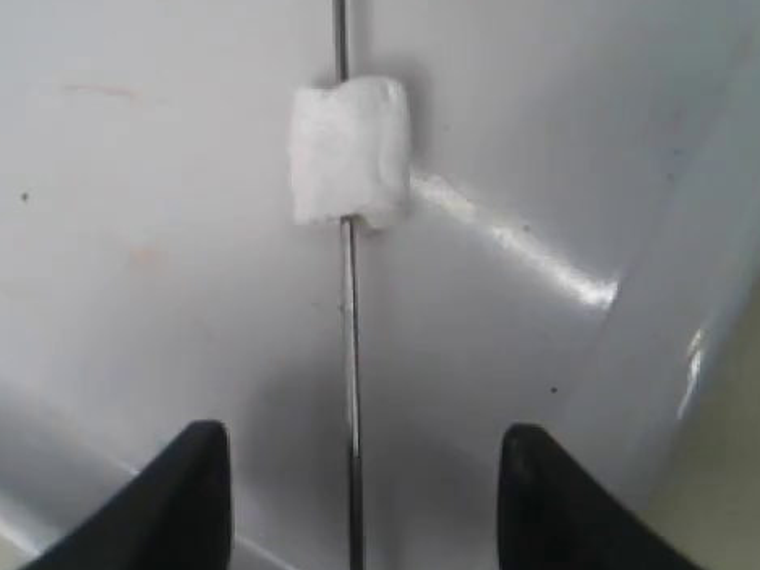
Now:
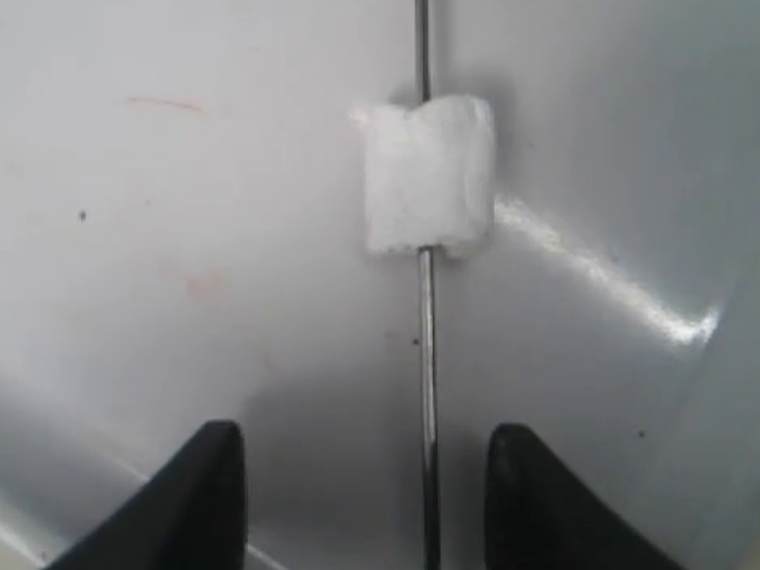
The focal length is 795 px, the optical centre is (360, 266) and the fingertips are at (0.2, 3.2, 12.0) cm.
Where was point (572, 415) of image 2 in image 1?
[492, 373]
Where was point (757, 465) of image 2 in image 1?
[655, 417]
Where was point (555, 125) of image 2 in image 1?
[467, 106]
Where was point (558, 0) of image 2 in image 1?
out of view
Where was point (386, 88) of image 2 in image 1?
[307, 75]
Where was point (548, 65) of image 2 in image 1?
[460, 52]
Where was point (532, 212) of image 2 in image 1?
[449, 187]
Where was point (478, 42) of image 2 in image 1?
[394, 31]
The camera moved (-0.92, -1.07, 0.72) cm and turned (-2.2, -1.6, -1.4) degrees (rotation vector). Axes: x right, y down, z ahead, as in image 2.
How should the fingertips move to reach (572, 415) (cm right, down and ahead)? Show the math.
In image 1: (492, 373)
Lens distortion: small
With the camera's turn undone = (492, 373) rotated by (2.2, 1.6, 1.4) degrees = (512, 346)
Shift in y = 346 - 415 = -69 px
Pixels from centre = 346 - 266 = 80 px
Depth = (focal length * move down - pixels from centre * move ahead) / shift = (795 * (-1.07) - 80 * 0.72) / (-69) = (-850.65 - 57.6) / (-69) = -908.25 / (-69) = 13.2 cm
Right of the camera = (x - centre x) * depth / focal length = (572 - 360) * 13.2 / 795 = 3.5 cm
Down from the camera = (y - centre y) * depth / focal length = (415 - 266) * 13.2 / 795 = 2.5 cm
From the fingertips = (right, down, depth) - fingertips = (3.5, 2.5, 13.2) - (0.2, 3.2, 12.0) = (3.3, -0.7, 1.2) cm
Is that point where the fingertips would close? maybe
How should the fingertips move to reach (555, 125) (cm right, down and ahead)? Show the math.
In image 1: (467, 106)
Lens distortion: small
With the camera's turn undone = (467, 106) rotated by (2.2, 1.6, 1.4) degrees = (495, 76)
Shift in x = 495 - 555 = -60 px
Pixels from centre = 495 - 360 = 135 px
Depth = (focal length * move right - pixels from centre * move ahead) / shift = (795 * (-0.92) - 135 * 0.72) / (-60) = (-731.4 - 97.2) / (-60) = -828.6 / (-60) = 13.8 cm
Right of the camera = (x - centre x) * depth / focal length = (555 - 360) * 13.8 / 795 = 3.4 cm
Down from the camera = (y - centre y) * depth / focal length = (125 - 266) * 13.8 / 795 = -2.4 cm
From the fingertips = (right, down, depth) - fingertips = (3.4, -2.4, 13.8) - (0.2, 3.2, 12.0) = (3.2, -5.6, 1.8) cm
Is that point where the fingertips would close? no
